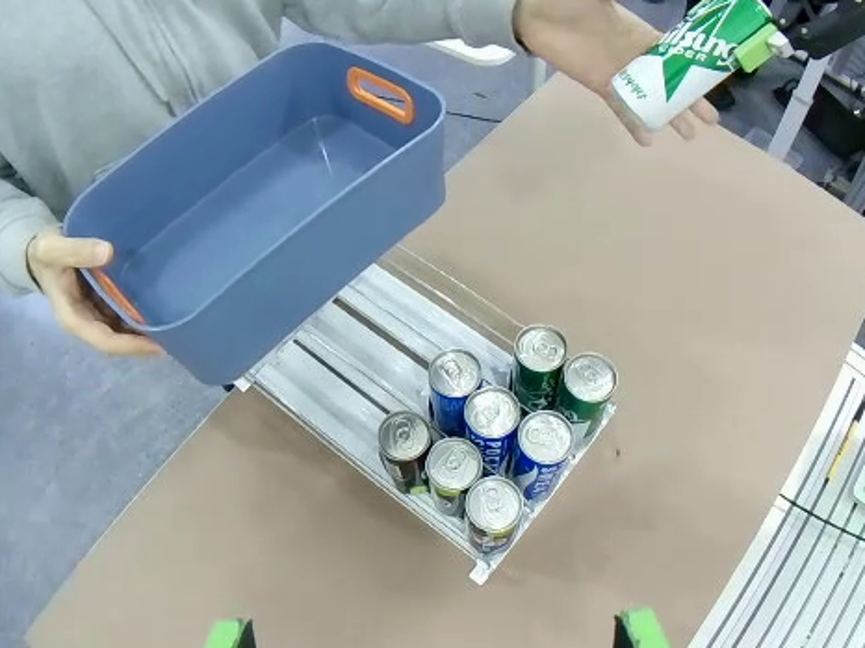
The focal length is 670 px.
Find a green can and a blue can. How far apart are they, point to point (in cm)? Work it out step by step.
Green can: at (539, 349), depth: about 63.0 cm
Blue can: at (494, 413), depth: about 60.7 cm
Offset in the image plane: about 7.5 cm
Depth offset = 63.0 - 60.7 = 2.3 cm
Straight-line distance = sqrt(offset in the image plane^2 + depth offset^2) = sqrt(7.5^2 + 2.3^2) = 7.8 cm
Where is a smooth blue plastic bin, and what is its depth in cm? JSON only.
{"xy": [292, 177], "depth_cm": 61.0}
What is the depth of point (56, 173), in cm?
58.2
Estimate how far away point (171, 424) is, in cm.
174.4
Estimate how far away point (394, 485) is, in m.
0.72
